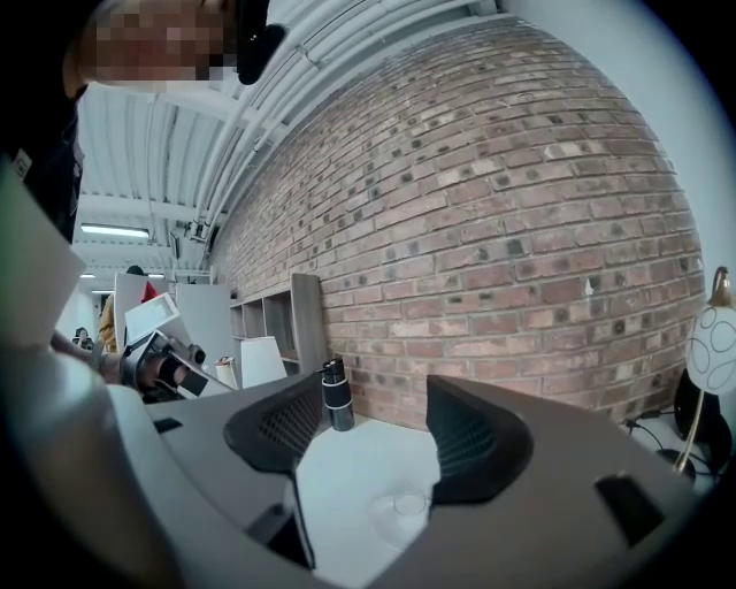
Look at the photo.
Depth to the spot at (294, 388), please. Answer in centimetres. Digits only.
7.4
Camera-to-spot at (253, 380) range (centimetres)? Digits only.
43.9
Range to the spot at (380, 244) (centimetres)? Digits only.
55.4
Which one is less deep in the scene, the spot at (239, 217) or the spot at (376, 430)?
spot at (376, 430)
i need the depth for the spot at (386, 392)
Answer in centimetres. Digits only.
54.3
